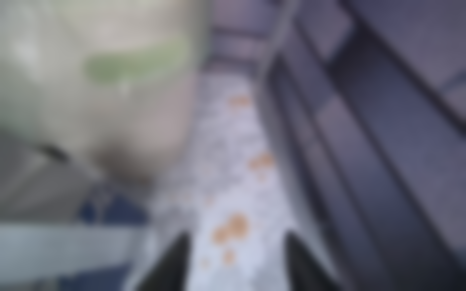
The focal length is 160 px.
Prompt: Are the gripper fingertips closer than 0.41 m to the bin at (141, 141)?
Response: yes

